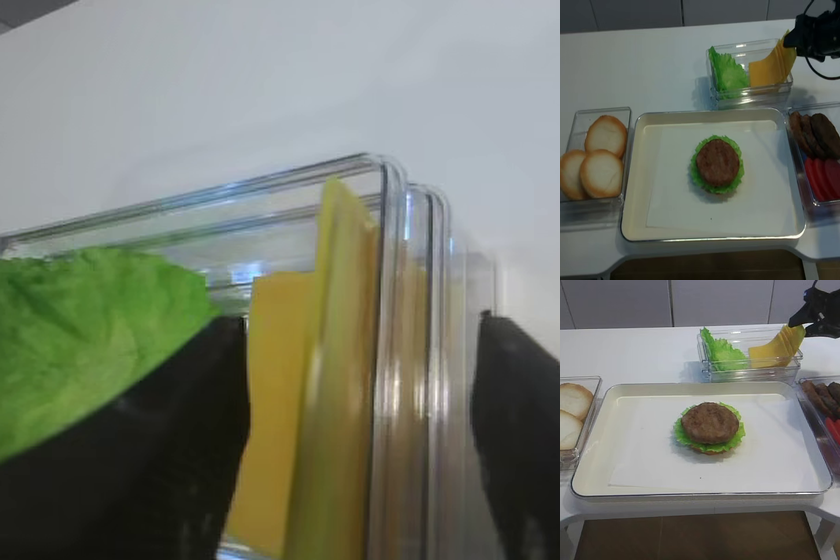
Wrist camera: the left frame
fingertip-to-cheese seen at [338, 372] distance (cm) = 1.7
